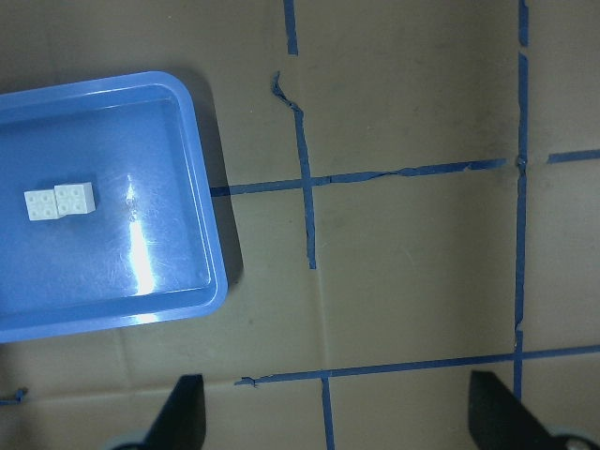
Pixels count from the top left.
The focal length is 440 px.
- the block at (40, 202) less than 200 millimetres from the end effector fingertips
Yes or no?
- No.
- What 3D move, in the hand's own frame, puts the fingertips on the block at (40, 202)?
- 296 millimetres left / 48 millimetres up / 318 millimetres forward.
